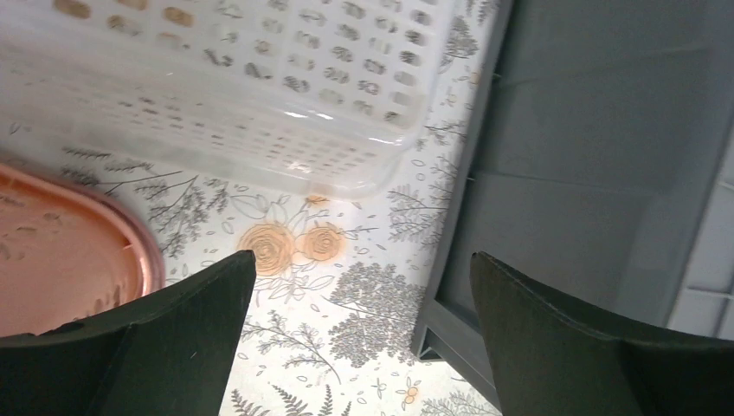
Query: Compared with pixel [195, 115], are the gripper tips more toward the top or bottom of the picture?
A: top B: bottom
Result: B
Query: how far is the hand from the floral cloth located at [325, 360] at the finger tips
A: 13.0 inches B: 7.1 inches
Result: B
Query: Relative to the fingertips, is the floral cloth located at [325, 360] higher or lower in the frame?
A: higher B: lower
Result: B
